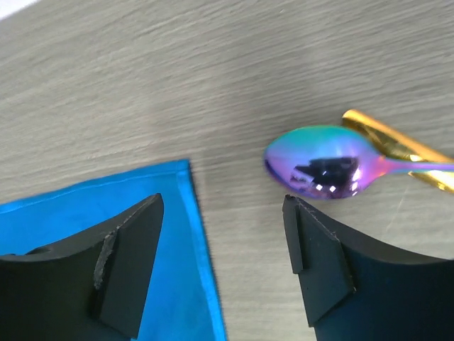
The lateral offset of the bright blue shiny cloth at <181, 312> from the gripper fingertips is 3 centimeters left.
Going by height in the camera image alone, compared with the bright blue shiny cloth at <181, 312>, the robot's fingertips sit higher.
